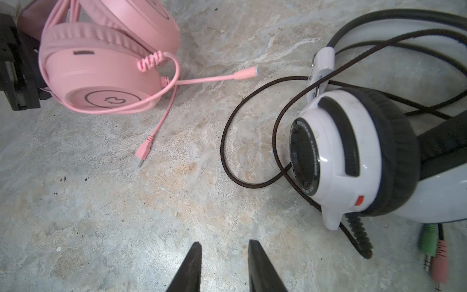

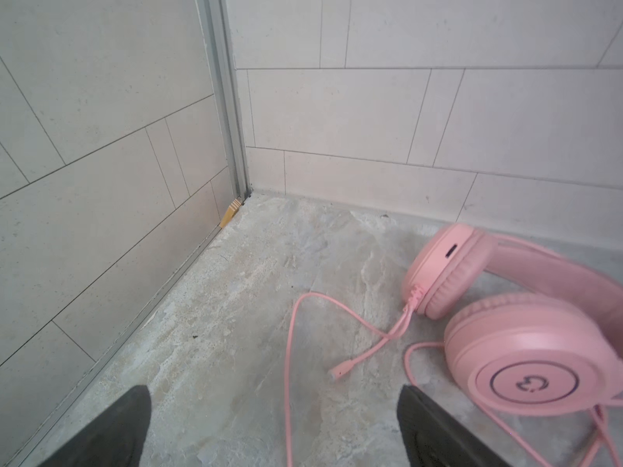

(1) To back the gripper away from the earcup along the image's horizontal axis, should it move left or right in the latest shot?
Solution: left
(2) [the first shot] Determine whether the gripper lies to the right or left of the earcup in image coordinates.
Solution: left
